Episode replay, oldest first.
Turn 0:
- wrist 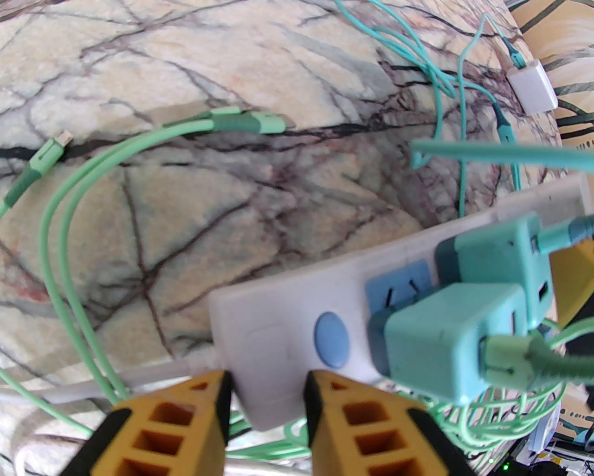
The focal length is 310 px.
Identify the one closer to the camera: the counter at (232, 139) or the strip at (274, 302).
The strip
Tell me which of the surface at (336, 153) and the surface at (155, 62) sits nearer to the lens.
The surface at (155, 62)
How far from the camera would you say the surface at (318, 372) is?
8.4 centimetres
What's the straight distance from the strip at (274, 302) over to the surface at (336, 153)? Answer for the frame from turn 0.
7.8 centimetres
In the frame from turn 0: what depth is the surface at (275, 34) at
13.0 centimetres
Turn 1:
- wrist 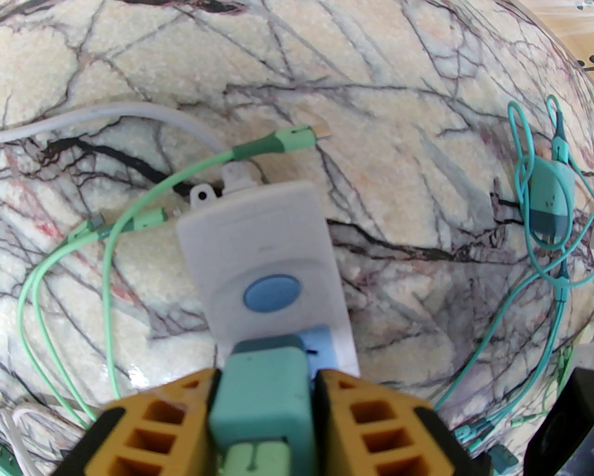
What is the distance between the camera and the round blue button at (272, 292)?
10.6 centimetres
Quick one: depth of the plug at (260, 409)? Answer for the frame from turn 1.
6.4 centimetres
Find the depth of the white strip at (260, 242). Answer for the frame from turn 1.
10.3 centimetres
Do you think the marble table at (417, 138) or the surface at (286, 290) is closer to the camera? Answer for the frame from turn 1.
The surface at (286, 290)
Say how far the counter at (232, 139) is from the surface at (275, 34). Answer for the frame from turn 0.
6.3 centimetres
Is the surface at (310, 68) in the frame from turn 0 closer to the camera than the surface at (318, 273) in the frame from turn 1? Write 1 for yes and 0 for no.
0
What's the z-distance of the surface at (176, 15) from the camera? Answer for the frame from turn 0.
11.4 centimetres
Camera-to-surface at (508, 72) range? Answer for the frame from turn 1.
14.2 centimetres
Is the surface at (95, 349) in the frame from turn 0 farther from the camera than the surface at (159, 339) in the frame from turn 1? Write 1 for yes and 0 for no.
0
